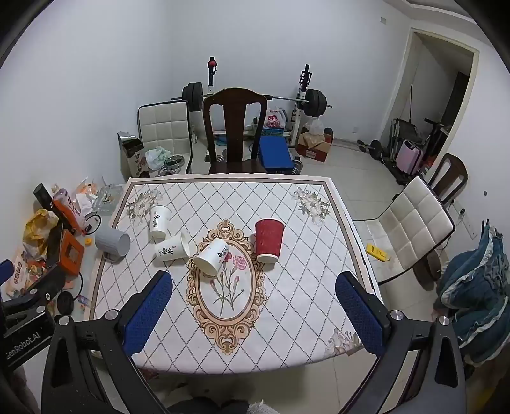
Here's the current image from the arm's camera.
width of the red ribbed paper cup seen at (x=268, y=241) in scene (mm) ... 74
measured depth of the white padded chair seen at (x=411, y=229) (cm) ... 82
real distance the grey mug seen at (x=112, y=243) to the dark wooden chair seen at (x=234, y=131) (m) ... 1.03
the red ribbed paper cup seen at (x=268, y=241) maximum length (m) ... 0.12
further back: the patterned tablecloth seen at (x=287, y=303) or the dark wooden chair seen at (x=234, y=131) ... dark wooden chair
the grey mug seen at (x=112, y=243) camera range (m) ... 0.46
